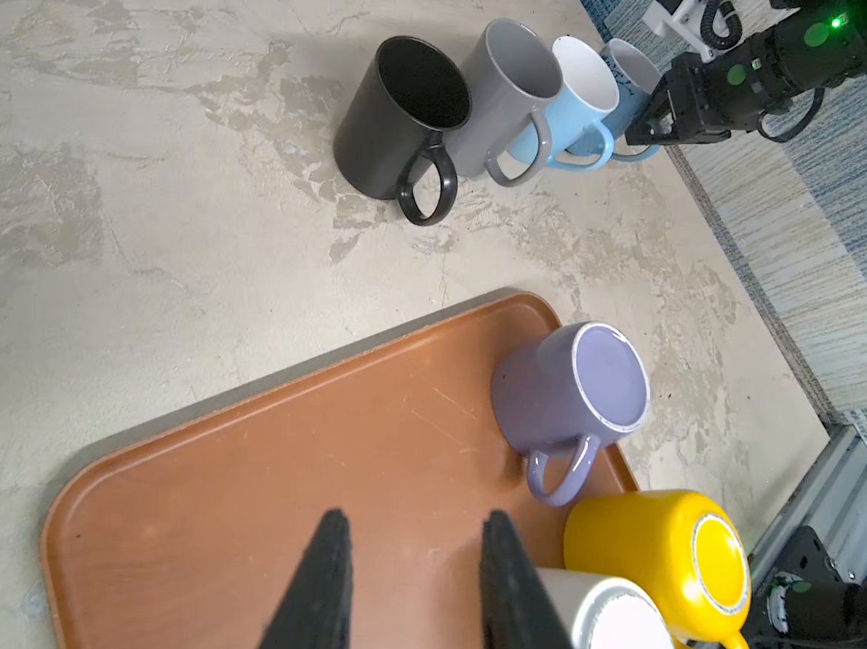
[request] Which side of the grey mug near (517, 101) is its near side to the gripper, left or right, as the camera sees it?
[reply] left
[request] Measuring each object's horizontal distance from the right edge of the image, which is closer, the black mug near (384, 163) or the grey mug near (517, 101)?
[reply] the grey mug
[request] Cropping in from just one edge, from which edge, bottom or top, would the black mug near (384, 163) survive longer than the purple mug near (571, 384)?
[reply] bottom
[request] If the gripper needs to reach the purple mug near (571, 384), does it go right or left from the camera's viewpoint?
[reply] right
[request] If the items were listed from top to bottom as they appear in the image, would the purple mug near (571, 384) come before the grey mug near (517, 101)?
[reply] no
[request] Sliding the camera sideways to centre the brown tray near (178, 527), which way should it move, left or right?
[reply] left
